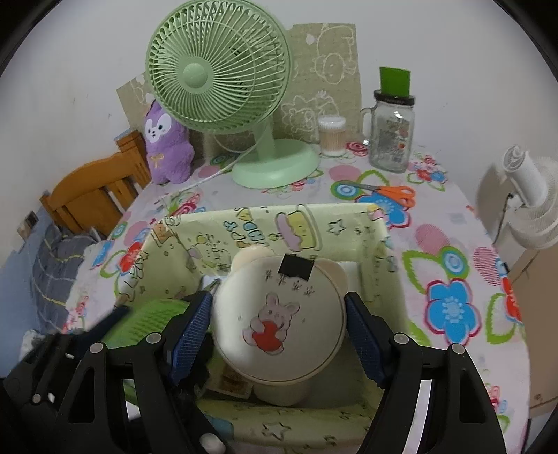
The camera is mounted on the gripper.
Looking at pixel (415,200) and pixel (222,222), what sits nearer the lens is pixel (222,222).
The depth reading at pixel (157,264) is 17.1 cm.
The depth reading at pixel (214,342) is 10.2 cm.
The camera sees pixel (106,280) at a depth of 28.0 cm.
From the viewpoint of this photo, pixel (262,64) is 18.1 cm away.
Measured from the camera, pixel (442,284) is 18.4 cm away.
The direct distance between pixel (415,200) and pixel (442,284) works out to 14.6 cm.
